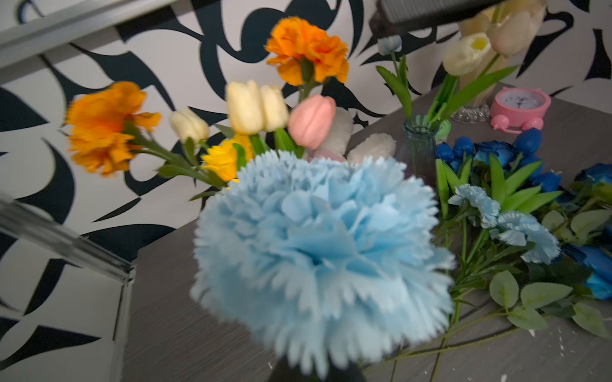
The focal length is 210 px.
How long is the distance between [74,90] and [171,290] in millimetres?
375

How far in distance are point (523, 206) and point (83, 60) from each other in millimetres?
723

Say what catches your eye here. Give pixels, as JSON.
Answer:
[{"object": "pale-blue carnation", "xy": [317, 252]}]

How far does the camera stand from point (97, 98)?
15.6cm

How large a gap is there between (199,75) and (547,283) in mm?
621

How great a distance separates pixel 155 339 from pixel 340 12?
721 mm

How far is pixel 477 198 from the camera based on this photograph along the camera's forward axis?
318 millimetres

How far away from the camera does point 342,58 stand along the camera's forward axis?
18.7 centimetres

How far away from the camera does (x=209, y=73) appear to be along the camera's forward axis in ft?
1.39

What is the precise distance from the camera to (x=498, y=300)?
0.29 metres

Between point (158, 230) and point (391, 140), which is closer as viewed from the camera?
point (391, 140)

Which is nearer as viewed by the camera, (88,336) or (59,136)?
(59,136)

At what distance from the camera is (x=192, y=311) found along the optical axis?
40.6 centimetres

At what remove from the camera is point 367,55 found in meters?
0.56

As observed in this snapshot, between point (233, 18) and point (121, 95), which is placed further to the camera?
point (233, 18)

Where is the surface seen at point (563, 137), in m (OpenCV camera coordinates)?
(0.548, -0.094, 0.465)

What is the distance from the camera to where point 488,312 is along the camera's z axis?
30.6 cm

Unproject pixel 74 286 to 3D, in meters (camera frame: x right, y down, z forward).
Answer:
(-0.477, 0.194, 0.429)
